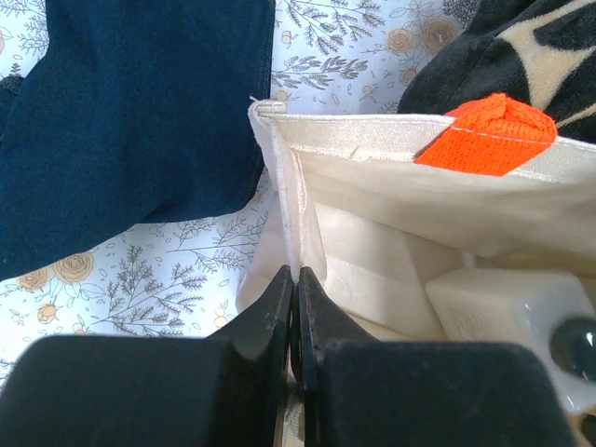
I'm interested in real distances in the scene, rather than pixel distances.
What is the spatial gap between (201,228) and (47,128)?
152 millimetres

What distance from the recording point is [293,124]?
138 millimetres

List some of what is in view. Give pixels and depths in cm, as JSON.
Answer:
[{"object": "dark blue cloth", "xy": [130, 121], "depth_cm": 27.6}]

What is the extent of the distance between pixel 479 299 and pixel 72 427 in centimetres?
27.9

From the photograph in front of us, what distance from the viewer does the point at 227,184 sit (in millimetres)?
325

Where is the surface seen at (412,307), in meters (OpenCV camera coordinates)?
(0.110, 0.077, 0.357)

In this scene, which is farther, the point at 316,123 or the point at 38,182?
the point at 38,182

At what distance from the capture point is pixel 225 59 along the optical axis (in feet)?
1.122

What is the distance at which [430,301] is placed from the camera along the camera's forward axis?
0.351m

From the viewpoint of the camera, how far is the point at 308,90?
0.372 metres

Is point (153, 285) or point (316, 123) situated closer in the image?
point (316, 123)

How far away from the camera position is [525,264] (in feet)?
1.020

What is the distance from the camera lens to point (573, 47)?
217 millimetres

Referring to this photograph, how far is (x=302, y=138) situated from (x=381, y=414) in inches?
4.98

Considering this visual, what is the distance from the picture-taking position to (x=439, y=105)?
0.270 meters

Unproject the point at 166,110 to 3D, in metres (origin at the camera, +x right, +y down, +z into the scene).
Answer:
(-0.106, -0.095, 0.286)

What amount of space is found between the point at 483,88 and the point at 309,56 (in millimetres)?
188

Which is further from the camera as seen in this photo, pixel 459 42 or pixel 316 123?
pixel 459 42
